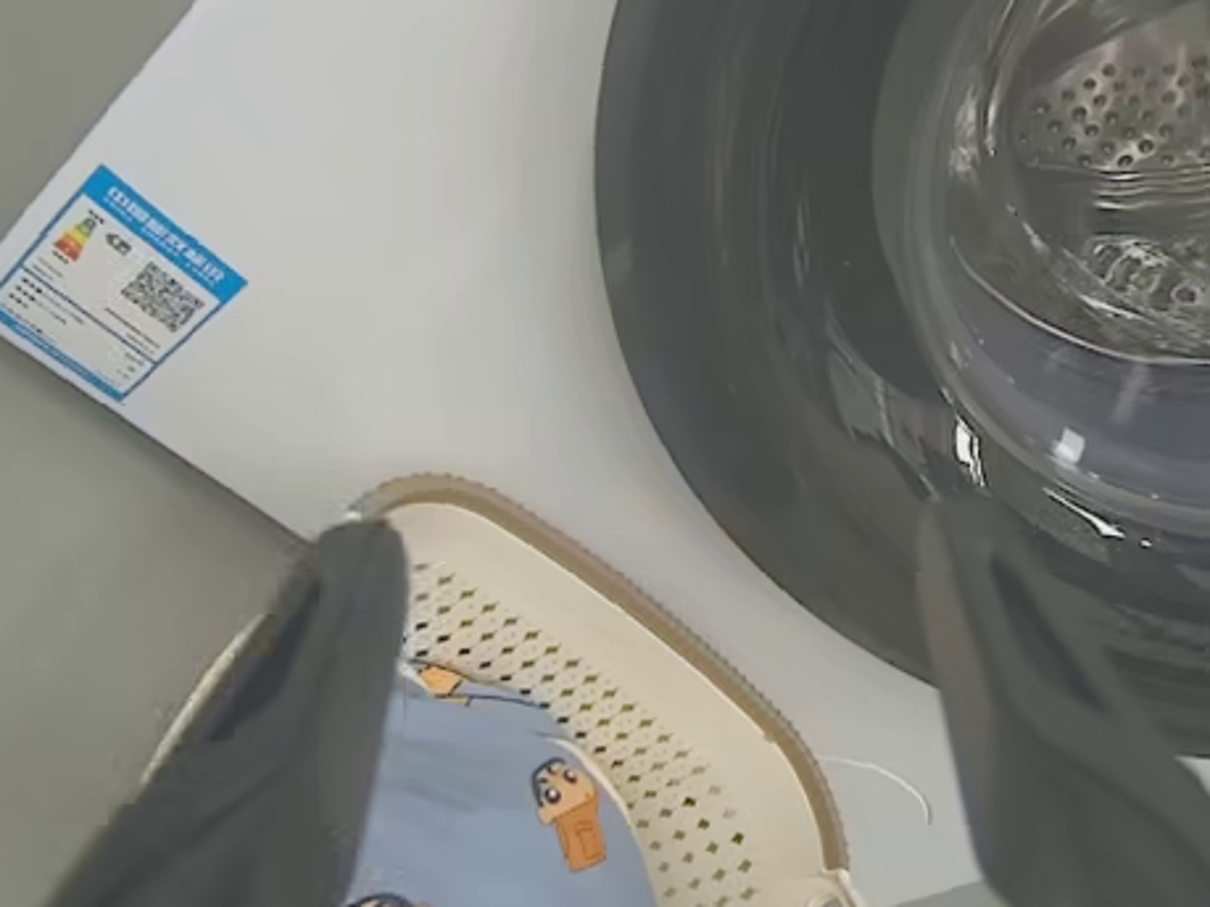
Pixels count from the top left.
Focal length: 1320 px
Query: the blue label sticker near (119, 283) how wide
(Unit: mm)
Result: ~62 mm
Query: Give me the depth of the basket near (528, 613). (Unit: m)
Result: ~0.560 m
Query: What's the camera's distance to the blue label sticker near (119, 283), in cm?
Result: ~48.7 cm
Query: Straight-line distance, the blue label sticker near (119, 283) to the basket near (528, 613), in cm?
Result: ~21.2 cm
